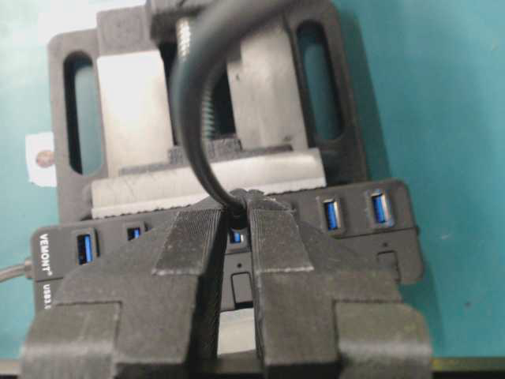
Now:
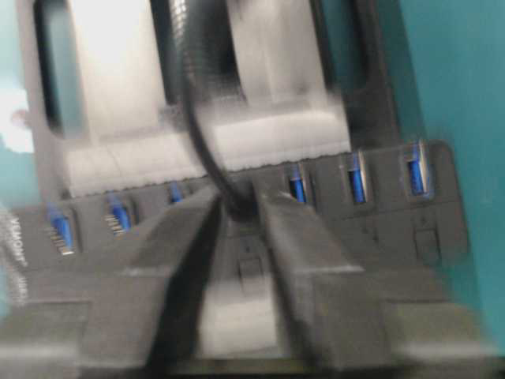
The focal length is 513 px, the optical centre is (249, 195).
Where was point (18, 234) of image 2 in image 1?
[46, 247]
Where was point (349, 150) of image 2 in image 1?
[324, 185]
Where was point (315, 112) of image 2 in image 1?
[297, 154]
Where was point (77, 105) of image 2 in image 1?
[95, 147]
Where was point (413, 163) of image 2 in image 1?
[376, 197]
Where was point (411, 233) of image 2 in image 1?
[375, 254]
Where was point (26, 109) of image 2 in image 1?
[51, 149]
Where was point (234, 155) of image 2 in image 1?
[230, 187]
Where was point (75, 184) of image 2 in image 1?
[96, 207]
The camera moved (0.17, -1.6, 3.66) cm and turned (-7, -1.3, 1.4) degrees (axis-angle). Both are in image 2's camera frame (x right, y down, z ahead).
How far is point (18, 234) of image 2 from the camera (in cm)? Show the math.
Match in image 1: (46, 247)
Lens distortion: small
Without the rotation = (46, 247) rotated by (7, 1.3, -1.4) degrees = (61, 189)
Shift in y = 189 - 234 = -45 px
Pixels from centre = 189 - 195 = -6 px
Depth = (focal length · move down - pixels from centre · move ahead) / shift = (513 · (-1.6) - (-6) · 3.66) / (-45) = (-820.8 - (-21.96)) / (-45) = -798.84 / (-45) = 17.8 cm
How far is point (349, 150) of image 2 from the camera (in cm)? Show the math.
Match in image 1: (324, 185)
Lens distortion: small
Without the rotation = (324, 185) rotated by (7, 1.3, -1.4) degrees = (336, 120)
Shift in y = 120 - 150 = -30 px
Pixels from centre = 120 - 195 = -75 px
Depth = (focal length · move down - pixels from centre · move ahead) / shift = (513 · (-1.6) - (-75) · 3.66) / (-30) = (-820.8 - (-274.5)) / (-30) = -546.3 / (-30) = 18.2 cm
